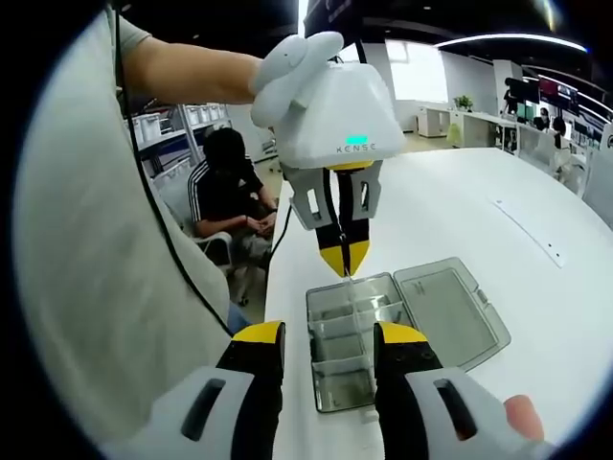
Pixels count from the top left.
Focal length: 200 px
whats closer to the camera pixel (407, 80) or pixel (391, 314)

Depth-wise, of pixel (407, 80) and pixel (391, 314), the nearer is pixel (391, 314).

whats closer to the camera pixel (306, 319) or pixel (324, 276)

Depth-wise, of pixel (306, 319) and pixel (324, 276), the nearer is pixel (306, 319).

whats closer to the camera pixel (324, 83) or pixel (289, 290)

Depth-wise, of pixel (324, 83) and pixel (289, 290), the nearer is pixel (324, 83).

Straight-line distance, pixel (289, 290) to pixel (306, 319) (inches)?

The estimated distance from pixel (306, 319) to pixel (289, 290) is 2.6 inches.

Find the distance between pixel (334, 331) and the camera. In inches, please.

Pixel (334, 331) has a depth from the camera of 9.3 inches.

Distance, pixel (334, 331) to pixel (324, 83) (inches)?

As the crow flies, pixel (334, 331) to pixel (324, 83) is 9.9 inches.

